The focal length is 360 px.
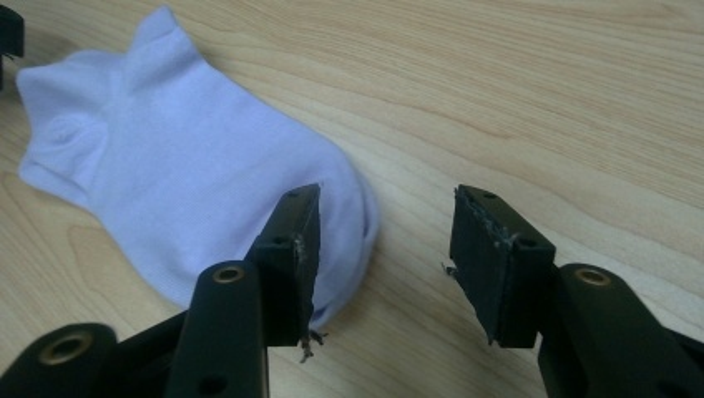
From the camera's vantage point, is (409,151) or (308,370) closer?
(308,370)

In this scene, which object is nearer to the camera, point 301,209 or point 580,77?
point 301,209

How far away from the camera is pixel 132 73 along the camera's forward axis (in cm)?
16.7

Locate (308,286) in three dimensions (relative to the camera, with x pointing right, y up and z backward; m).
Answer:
(-0.010, -0.019, -0.079)

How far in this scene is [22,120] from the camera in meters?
0.197

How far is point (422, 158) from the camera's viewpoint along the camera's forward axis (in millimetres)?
150

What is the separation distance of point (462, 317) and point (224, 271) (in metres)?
0.085

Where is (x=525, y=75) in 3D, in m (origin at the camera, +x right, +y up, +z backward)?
(0.078, 0.055, -0.161)

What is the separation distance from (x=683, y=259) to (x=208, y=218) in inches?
6.45

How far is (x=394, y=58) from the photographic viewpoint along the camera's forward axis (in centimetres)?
17.6

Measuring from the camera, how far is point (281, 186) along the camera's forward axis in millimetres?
133

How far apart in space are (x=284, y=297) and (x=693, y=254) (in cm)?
13.6

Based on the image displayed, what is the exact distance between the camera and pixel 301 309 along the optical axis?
73 mm

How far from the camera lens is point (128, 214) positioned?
14.5 centimetres

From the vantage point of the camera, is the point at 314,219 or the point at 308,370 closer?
the point at 314,219

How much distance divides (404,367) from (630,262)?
0.084m

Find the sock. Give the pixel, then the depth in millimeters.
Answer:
(191,165), 152 millimeters

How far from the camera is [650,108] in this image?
144mm
